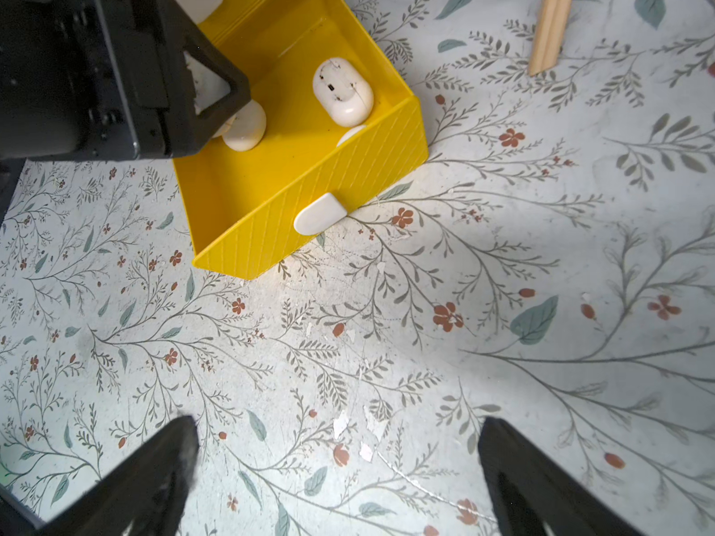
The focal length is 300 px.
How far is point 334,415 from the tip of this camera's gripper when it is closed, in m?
0.138

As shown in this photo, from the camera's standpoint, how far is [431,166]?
0.782 ft

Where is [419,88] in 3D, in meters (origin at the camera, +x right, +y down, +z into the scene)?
(0.052, -0.143, 0.257)

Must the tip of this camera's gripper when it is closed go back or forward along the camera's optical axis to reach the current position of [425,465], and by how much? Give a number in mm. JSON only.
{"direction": "forward", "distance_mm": 101}

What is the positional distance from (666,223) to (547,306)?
76mm

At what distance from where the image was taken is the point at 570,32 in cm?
22.4

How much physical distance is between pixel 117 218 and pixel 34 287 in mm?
180

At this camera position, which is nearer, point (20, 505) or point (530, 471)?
point (530, 471)

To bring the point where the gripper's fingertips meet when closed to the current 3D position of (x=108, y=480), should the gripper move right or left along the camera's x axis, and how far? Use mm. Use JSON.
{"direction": "left", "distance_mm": 51}

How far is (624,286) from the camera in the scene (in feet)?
0.600

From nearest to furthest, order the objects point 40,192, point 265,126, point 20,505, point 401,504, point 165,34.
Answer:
point 165,34 → point 401,504 → point 265,126 → point 20,505 → point 40,192

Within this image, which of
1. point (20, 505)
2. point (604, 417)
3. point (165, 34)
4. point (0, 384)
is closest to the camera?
point (165, 34)

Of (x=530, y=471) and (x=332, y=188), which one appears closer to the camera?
(x=530, y=471)

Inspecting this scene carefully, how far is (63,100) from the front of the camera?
111 mm

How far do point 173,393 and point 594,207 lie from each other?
0.363 meters

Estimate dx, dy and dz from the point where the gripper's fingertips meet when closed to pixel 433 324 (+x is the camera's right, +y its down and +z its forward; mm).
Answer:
(57, -12, 117)

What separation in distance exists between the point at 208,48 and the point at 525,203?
0.213 meters

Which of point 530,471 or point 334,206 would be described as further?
point 334,206

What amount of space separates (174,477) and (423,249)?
0.188 m

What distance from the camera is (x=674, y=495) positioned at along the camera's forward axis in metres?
0.159

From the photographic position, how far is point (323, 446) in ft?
0.723

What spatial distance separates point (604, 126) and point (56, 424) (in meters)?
0.574

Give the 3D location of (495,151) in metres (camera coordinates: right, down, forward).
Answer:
(0.100, -0.079, 0.224)

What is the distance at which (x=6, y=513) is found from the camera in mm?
315

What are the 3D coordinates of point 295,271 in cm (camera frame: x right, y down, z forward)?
(-5.5, 0.2, 26.1)

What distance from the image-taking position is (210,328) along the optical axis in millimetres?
280

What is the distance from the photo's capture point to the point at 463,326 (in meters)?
0.207
